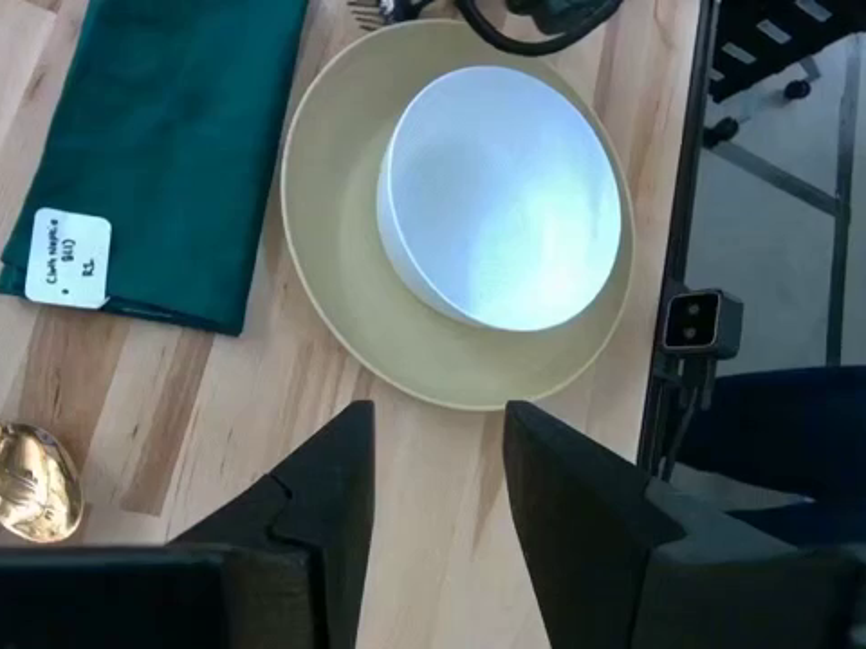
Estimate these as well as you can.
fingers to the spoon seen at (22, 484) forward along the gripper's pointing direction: 14 centimeters.
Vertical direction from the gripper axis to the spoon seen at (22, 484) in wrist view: Down.
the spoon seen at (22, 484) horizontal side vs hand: Left.
